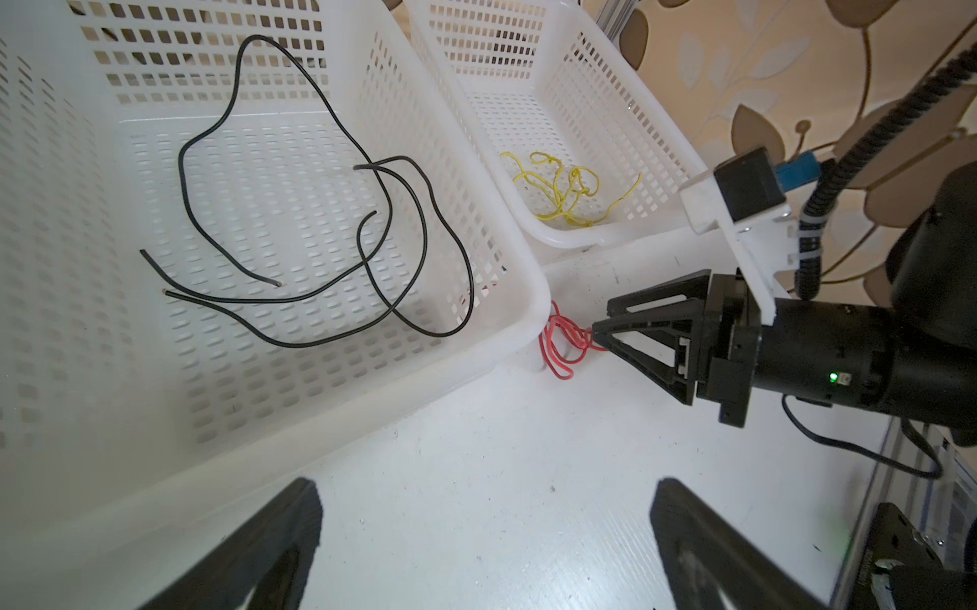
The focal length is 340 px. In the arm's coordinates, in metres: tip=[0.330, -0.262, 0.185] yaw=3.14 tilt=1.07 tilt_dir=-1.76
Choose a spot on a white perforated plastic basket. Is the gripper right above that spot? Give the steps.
White perforated plastic basket: pixel (157, 412)
Going straight down, the gripper lands at: (401, 524)
Offset right in the picture ≈ -0.152 m
Offset up in the picture ≈ 0.054 m
Picture right, in the arm's axes = (cos(yaw), sin(yaw)) = (cos(3.14), sin(3.14)) = (-1.000, 0.002)
Picture up, in the arm's axes = (-sin(yaw), cos(yaw)) = (-0.002, -1.000)
Move = offset right × picture right + offset up × picture up = -0.152 × (-1.000, 0.002) + 0.054 × (-0.002, -1.000) = (0.152, -0.054) m
Target = tip + move = (0.330, -0.262) + (0.152, -0.054) = (0.482, -0.316) m
Length of the move = √(0.152² + (-0.054)²) = 0.161 m
Lined up (within 0.02 m)? 0.161 ≥ 0.02, so no
